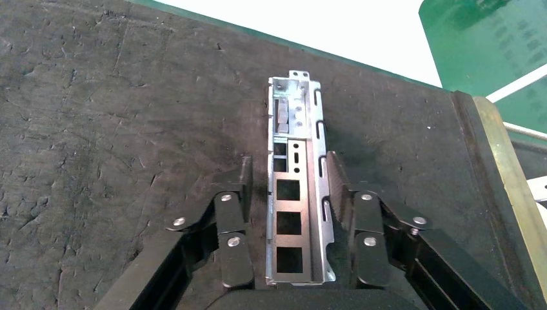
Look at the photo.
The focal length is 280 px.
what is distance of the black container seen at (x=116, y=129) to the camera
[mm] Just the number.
169
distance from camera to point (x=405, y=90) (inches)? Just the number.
11.2
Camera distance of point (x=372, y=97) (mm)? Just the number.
263
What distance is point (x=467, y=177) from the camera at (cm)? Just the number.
27.3
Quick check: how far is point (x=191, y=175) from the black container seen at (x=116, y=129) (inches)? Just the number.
2.1
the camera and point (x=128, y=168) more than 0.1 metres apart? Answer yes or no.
yes
